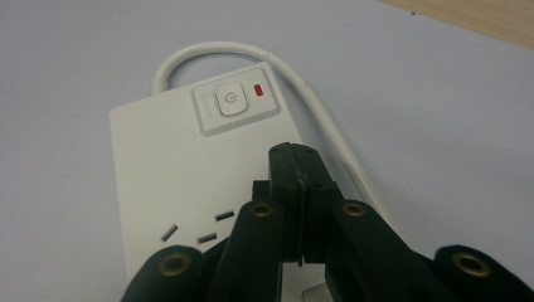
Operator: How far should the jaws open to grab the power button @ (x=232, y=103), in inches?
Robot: roughly 0.5 in
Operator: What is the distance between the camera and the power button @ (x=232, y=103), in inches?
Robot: roughly 5.1 in
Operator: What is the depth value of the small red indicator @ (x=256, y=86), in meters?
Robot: roughly 0.132 m
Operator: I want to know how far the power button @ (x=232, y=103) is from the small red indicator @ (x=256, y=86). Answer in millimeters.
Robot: roughly 15 mm
